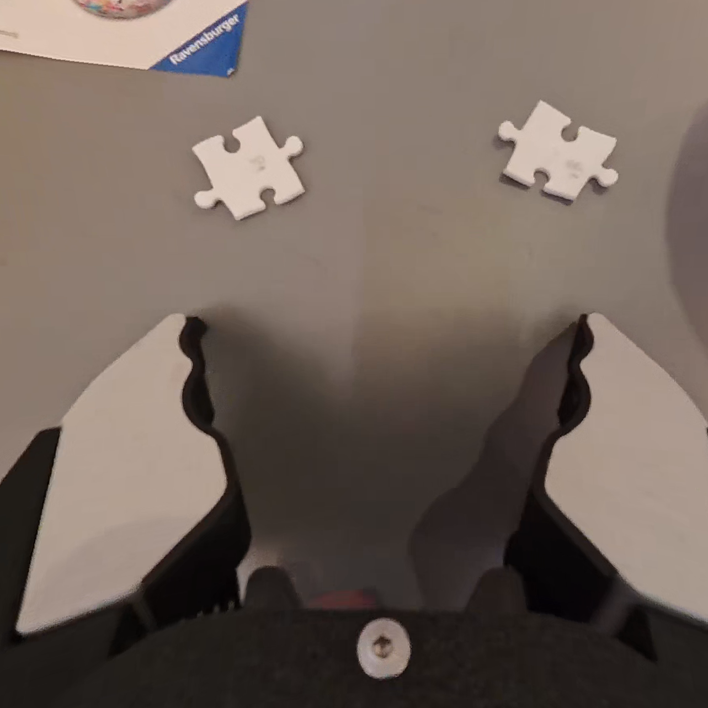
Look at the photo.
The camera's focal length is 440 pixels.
Tell which is farther away: the spot at (212, 518) or the spot at (657, 280).
spot at (657, 280)
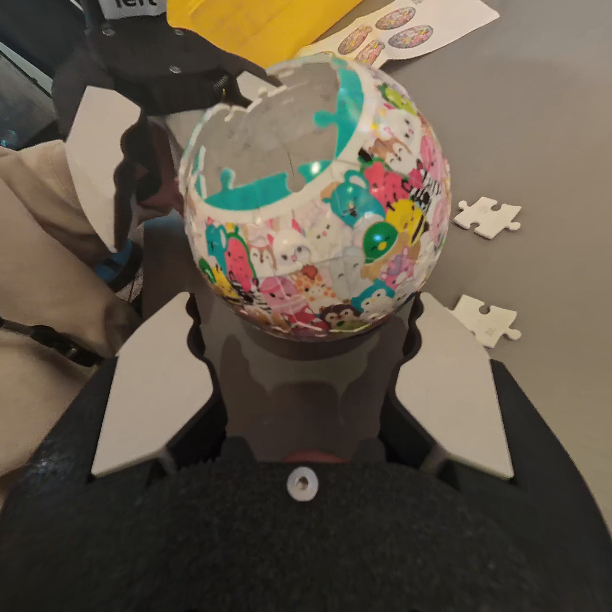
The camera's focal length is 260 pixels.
Tell which is farther away: the ball at (314, 248) or the printed sheet at (397, 30).
printed sheet
